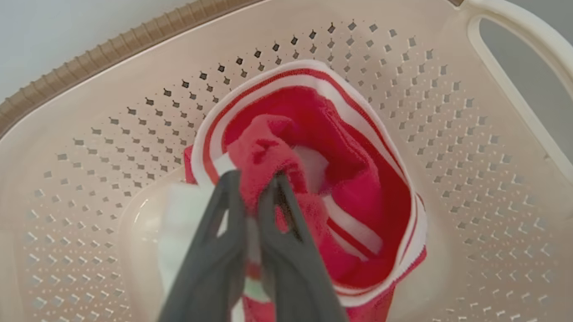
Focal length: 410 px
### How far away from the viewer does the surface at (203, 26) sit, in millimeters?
The depth is 208 mm.

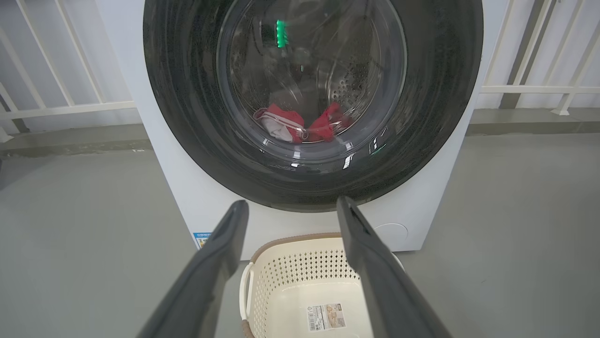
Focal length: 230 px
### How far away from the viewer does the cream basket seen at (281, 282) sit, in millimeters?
The depth is 525 mm.

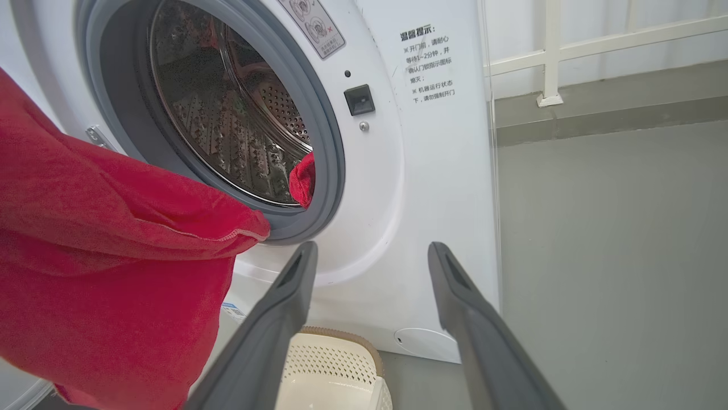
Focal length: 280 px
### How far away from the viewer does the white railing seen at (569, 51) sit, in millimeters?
The depth is 777 mm.

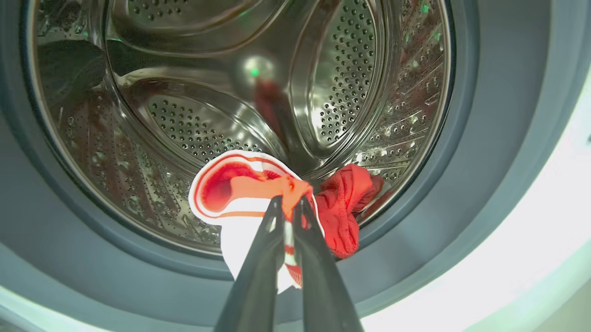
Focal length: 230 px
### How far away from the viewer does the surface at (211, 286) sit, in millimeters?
The depth is 204 mm.

